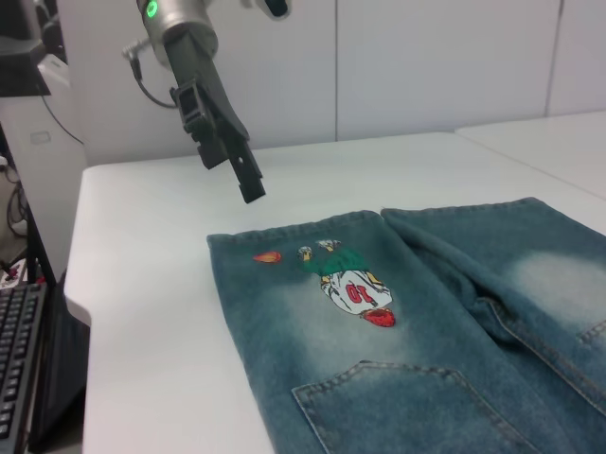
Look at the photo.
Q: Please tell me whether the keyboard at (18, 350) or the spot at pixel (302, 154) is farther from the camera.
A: the spot at pixel (302, 154)
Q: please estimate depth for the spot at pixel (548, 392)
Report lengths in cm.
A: 37.0 centimetres
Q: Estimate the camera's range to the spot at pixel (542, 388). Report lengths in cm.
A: 37.4 centimetres
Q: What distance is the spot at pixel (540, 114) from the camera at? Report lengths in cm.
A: 104.8 centimetres
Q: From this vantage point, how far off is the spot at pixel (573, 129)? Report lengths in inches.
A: 38.7 inches
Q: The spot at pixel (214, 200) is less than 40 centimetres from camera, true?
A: no
